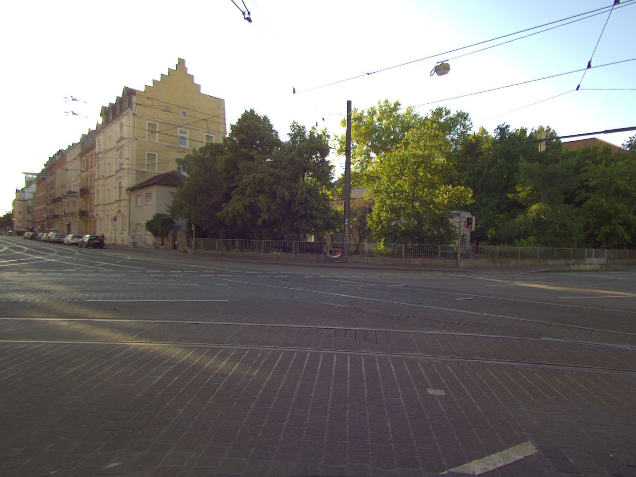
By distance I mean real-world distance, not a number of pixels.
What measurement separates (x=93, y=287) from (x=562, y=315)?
11.1m

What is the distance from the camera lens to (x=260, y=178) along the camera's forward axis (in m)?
27.6

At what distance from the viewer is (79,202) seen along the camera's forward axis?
67094 millimetres

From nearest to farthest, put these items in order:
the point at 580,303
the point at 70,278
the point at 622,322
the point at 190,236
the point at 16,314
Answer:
1. the point at 16,314
2. the point at 622,322
3. the point at 580,303
4. the point at 70,278
5. the point at 190,236

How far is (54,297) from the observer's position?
844 centimetres

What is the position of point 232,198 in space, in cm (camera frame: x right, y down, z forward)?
(-574, -259, 2634)

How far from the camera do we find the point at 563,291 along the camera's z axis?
12645 millimetres

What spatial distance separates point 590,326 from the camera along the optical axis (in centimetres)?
726

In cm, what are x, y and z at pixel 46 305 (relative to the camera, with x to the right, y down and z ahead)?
(-513, 122, 743)

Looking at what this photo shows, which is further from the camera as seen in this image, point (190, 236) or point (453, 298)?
point (190, 236)

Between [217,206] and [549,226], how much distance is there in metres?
26.4

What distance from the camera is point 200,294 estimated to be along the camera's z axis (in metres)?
9.53

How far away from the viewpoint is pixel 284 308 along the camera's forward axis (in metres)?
8.09

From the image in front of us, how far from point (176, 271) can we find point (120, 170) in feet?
125

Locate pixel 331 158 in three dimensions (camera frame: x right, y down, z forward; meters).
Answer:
(0.97, -5.68, 28.76)

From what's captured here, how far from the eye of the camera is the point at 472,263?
86.8ft

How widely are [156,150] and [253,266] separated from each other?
36.6m

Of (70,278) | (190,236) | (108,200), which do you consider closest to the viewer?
(70,278)

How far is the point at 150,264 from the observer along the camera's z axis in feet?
58.8

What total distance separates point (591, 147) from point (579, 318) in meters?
46.0

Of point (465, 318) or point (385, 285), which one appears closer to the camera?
point (465, 318)

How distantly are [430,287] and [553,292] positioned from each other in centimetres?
371

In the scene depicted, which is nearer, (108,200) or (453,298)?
(453,298)
